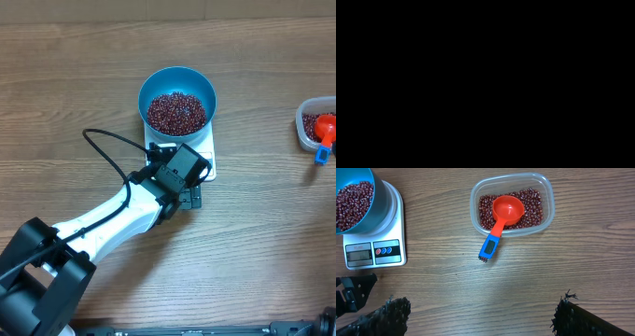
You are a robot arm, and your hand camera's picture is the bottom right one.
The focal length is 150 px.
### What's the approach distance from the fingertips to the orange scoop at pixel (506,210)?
26.8 cm

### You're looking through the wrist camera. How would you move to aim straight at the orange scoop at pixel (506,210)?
right 4.7 cm, up 1.3 cm

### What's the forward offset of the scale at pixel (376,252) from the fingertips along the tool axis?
25.9 cm

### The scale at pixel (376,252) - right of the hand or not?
no

